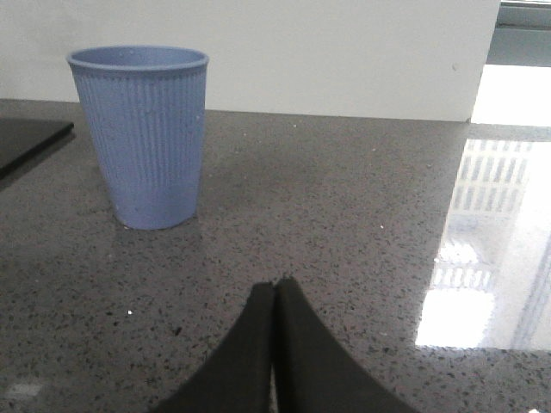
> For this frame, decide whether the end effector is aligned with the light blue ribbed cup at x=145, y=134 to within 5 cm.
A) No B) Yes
A) No
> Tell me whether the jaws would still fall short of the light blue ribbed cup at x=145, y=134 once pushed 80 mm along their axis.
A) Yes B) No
A) Yes
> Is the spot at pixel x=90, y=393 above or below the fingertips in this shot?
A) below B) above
A) below
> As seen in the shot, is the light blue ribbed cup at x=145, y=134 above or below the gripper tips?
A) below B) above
B) above
